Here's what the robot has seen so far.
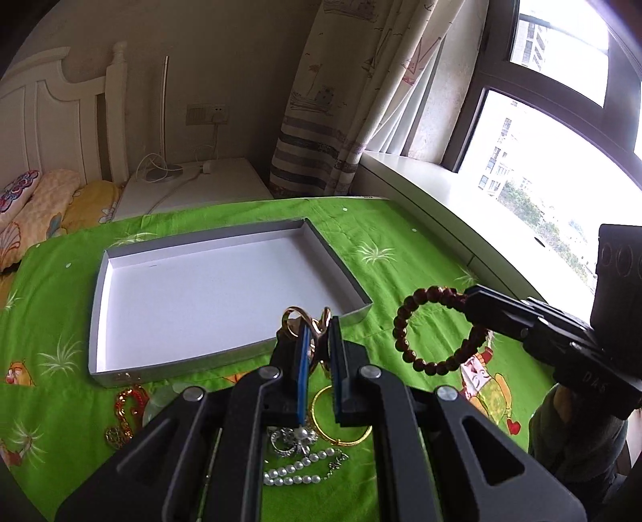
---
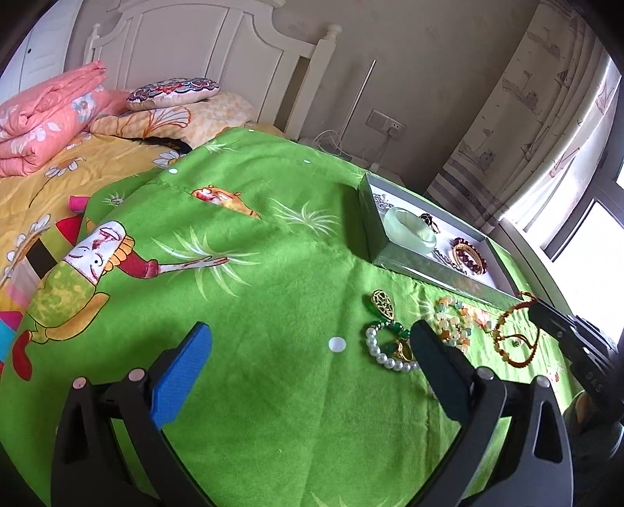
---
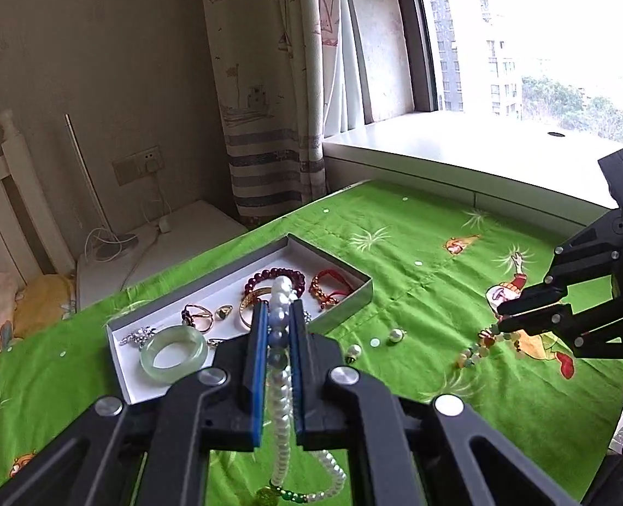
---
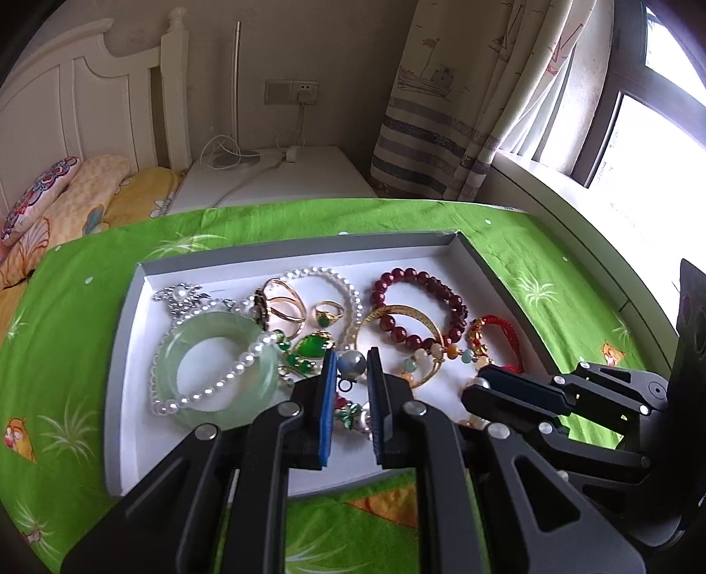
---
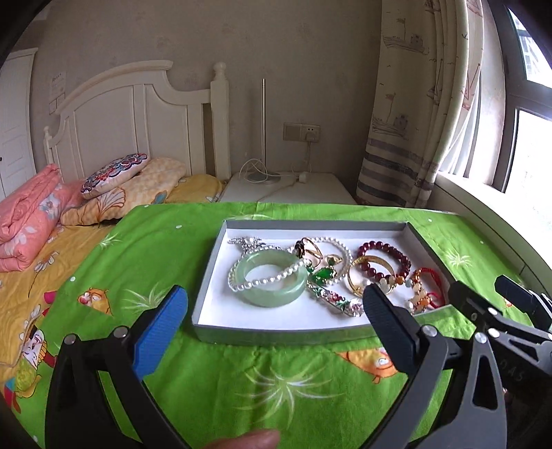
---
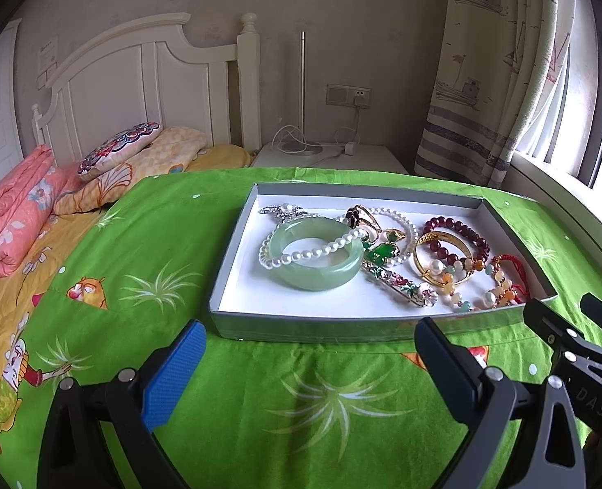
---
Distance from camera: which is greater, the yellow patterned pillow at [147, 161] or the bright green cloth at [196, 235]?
The yellow patterned pillow.

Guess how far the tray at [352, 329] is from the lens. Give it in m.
0.143m.

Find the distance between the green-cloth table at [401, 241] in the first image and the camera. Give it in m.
0.425m.

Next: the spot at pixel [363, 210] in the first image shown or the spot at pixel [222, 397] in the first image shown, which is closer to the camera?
The spot at pixel [222, 397] in the first image shown.

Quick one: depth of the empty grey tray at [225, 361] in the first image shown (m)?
0.191m.

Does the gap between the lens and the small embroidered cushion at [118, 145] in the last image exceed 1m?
No.

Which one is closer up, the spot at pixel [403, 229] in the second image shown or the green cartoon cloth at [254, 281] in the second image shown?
The green cartoon cloth at [254, 281] in the second image shown.

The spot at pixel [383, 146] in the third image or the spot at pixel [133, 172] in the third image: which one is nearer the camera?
The spot at pixel [383, 146] in the third image.

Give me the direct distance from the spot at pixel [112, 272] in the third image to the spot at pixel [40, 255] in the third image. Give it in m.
0.350m.

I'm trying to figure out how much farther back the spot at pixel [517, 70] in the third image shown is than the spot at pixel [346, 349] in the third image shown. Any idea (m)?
0.357m.

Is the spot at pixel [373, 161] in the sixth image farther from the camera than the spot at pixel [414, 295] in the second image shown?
Yes.

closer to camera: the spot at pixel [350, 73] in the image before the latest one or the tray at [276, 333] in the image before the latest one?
The tray at [276, 333] in the image before the latest one.

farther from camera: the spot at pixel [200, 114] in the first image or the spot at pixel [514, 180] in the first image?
The spot at pixel [200, 114] in the first image.

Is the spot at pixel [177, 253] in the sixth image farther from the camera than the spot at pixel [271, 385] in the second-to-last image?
Yes.

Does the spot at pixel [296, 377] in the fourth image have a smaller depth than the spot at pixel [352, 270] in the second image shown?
Yes.

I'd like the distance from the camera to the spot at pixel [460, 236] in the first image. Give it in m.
0.423m.

